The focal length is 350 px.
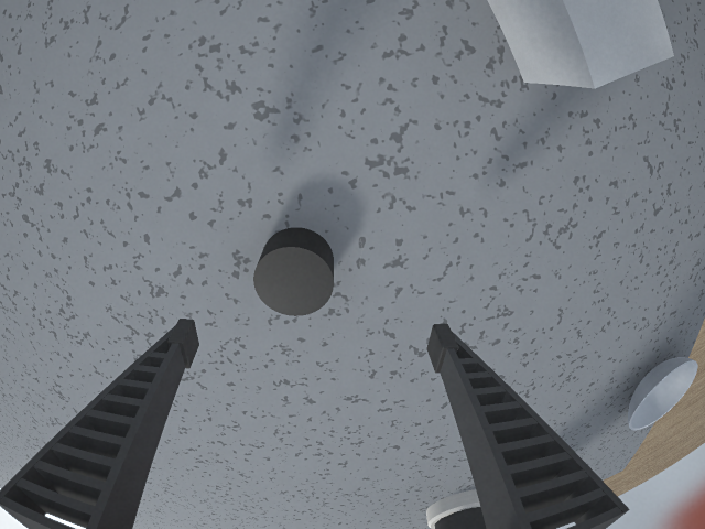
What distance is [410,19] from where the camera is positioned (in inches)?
5.08

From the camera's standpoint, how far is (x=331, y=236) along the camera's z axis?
0.582 feet

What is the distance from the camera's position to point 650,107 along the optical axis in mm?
145

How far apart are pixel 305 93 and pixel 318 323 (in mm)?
126

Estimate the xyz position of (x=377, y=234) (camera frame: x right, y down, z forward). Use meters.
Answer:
(0.013, -0.015, 0.178)

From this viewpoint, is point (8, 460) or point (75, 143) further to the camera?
point (8, 460)

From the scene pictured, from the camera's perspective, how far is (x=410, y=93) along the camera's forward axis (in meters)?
0.15

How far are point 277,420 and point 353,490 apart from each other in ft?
0.47

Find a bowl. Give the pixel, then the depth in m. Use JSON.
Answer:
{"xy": [661, 392], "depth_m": 0.268}

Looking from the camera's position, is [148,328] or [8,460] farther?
[8,460]

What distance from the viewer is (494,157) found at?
0.528 ft

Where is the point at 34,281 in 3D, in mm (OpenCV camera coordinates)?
(-228, 13, 181)

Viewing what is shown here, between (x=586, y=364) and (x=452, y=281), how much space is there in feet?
0.53

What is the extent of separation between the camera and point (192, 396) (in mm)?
233

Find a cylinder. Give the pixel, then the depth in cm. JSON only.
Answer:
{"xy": [295, 272], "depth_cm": 16.1}

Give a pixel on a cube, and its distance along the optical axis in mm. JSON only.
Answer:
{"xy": [583, 39], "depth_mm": 87}

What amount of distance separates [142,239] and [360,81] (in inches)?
5.59

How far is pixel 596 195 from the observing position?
172 millimetres

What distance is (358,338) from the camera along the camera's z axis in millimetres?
210
